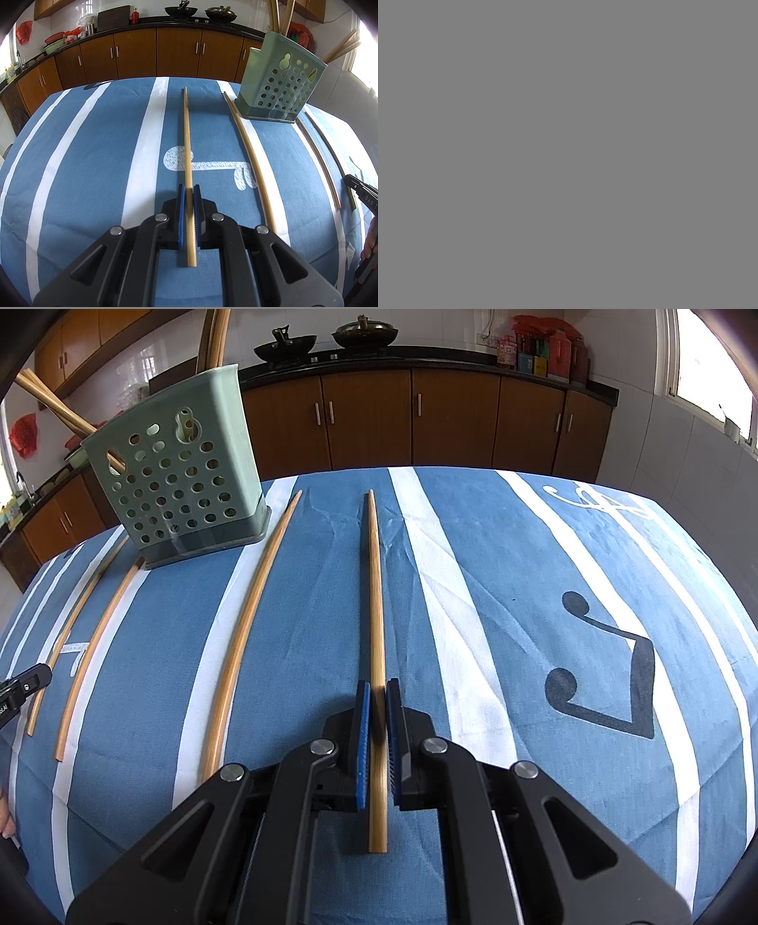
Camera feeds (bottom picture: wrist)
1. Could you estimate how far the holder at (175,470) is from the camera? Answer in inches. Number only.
6.1
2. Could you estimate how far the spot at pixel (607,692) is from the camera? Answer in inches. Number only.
4.8
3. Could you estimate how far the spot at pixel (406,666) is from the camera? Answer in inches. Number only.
5.6
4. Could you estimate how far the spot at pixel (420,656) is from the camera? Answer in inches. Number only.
5.7
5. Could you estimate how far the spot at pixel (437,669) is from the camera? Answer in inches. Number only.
5.5
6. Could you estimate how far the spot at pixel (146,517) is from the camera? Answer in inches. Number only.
6.9
